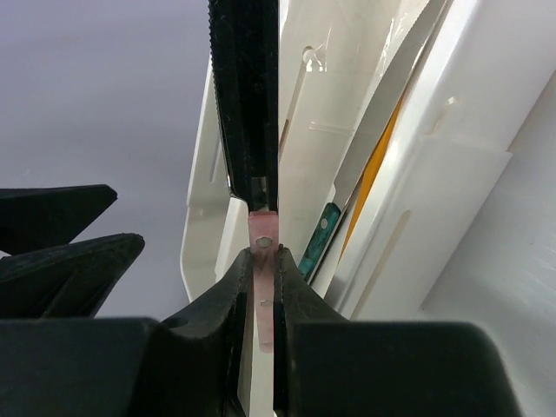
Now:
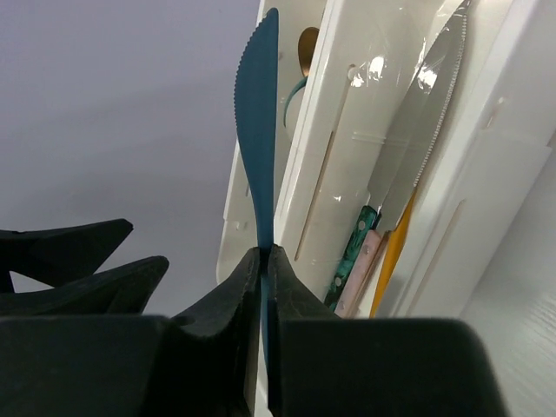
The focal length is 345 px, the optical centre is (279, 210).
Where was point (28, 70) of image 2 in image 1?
out of view
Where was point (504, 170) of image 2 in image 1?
[455, 178]
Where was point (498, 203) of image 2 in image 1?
[449, 212]
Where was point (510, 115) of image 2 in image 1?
[460, 119]
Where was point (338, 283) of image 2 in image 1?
hidden
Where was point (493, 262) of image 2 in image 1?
[445, 272]
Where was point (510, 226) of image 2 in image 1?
[464, 234]
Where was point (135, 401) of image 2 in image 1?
on the gripper
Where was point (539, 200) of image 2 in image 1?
[495, 209]
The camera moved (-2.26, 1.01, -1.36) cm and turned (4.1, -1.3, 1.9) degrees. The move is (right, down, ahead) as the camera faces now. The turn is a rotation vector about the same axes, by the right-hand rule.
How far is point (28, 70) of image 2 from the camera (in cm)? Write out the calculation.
Same point in image 1: out of view, so can't triangulate
Estimated depth ~ 28.5 cm
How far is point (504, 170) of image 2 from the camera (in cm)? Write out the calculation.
Same point in image 1: (455, 178)
Lens distortion: small
With the camera's turn undone = (455, 178) rotated by (-4.1, 1.3, -1.9) degrees = (463, 197)
Disparity in x = 463 - 504 = -41 px
Pixels from centre = 463 - 279 = 184 px
Depth = (focal length * move right - pixels from centre * move ahead) / disparity = (345 * (-2.26) - 184 * (-1.36)) / (-41) = (-779.7 - (-250.24)) / (-41) = -529.46 / (-41) = 12.9 cm
